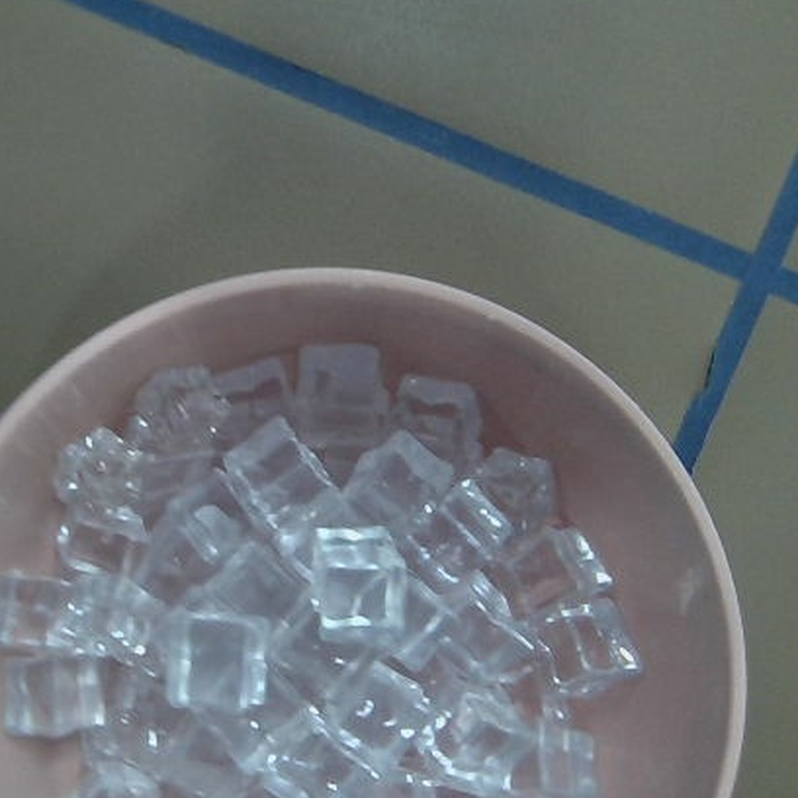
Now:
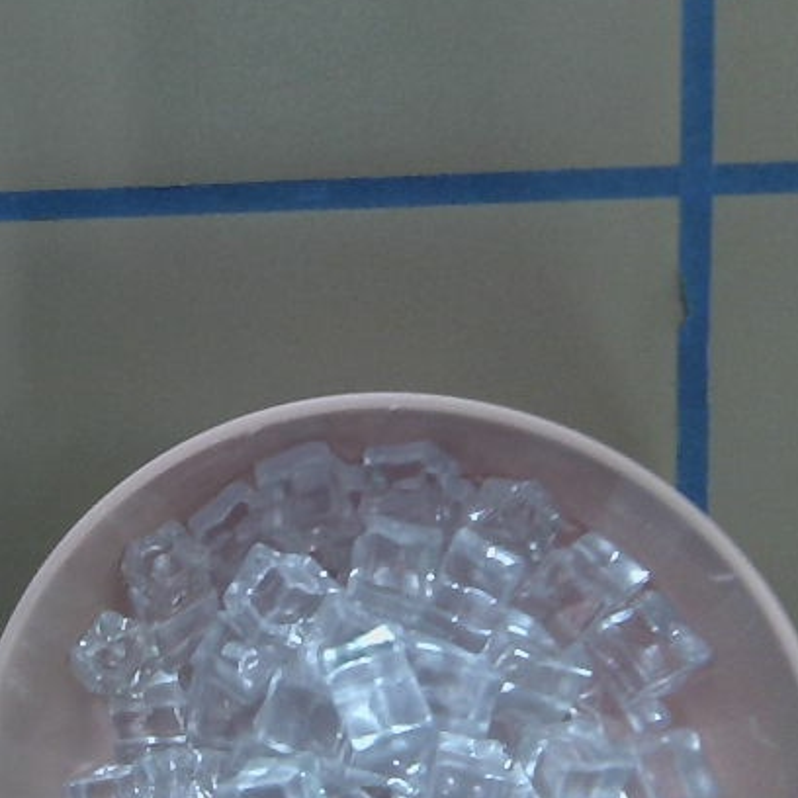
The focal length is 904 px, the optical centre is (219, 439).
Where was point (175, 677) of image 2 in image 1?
[140, 520]
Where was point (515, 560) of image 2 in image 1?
[504, 525]
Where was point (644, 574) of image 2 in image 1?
[608, 581]
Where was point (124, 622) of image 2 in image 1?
[118, 444]
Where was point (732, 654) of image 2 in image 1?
[668, 671]
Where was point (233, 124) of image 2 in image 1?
[389, 41]
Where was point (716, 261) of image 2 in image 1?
[749, 350]
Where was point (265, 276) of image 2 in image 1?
[359, 193]
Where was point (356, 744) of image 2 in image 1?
[324, 619]
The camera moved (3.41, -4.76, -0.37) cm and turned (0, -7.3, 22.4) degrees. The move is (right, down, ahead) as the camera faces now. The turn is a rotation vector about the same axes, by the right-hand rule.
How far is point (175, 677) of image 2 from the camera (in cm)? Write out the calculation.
Same point in image 1: (140, 520)
Lens distortion: small
With the camera's turn undone = (140, 520) rotated by (0, 7.3, -22.4) degrees = (289, 522)
Shift in y = 522 - 677 = -155 px
Pixels from centre = 522 - 439 = 83 px
Depth = (focal length × move down - pixels from centre × move ahead) / shift = (904 × (-4.76) - 83 × (-0.37)) / (-155) = (-4303.04 - (-30.71)) / (-155) = -4272.33 / (-155) = 27.6 cm
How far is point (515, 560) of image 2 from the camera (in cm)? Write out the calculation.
Same point in image 1: (504, 525)
Lens distortion: small
With the camera's turn undone = (504, 525) rotated by (0, 7.3, -22.4) degrees = (646, 385)
Shift in y = 385 - 560 = -175 px
Pixels from centre = 385 - 439 = -54 px
Depth = (focal length × move down - pixels from centre × move ahead) / shift = (904 × (-4.76) - (-54) × (-0.37)) / (-175) = (-4303.04 - 19.98) / (-175) = -4323.02 / (-175) = 24.7 cm
